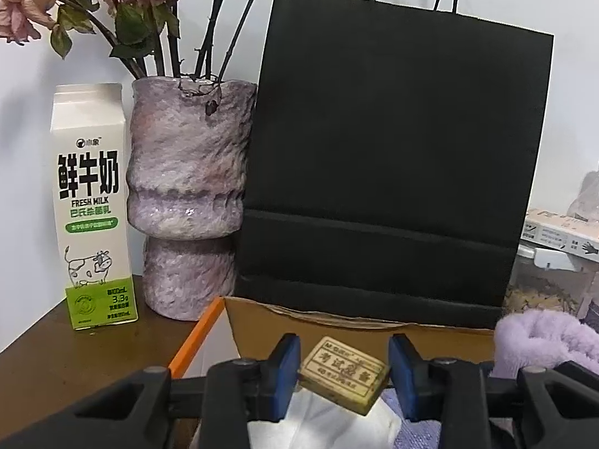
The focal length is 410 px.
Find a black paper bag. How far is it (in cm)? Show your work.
Position in the image: (392, 162)
Opposite edges: (248, 164), (528, 202)
Size in the image = √((528 - 248)² + (202 - 164)²) = 283 px
Actual size ≈ 25.2 cm
Depth = focal length · actual size / size in the image = 410 · 25.2 / 283 = 36.5 cm
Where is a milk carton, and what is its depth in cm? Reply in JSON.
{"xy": [89, 207], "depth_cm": 31.8}
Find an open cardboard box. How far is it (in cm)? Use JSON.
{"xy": [360, 329], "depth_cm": 32.0}
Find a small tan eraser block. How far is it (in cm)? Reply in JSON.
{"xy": [343, 374], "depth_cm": 13.5}
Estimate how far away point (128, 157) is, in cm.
34.1
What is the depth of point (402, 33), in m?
0.32
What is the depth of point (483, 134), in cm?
33.2
